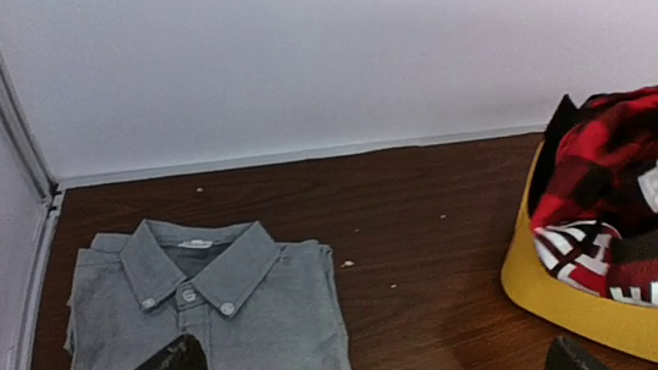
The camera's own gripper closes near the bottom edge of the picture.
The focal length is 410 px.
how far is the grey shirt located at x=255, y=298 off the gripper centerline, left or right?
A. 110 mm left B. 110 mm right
A
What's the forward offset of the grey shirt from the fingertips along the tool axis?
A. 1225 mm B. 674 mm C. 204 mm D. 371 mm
C
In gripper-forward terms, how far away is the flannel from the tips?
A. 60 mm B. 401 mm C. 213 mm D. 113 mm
C
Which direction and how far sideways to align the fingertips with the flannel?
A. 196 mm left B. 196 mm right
B
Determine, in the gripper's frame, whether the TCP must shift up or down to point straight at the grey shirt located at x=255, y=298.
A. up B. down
B
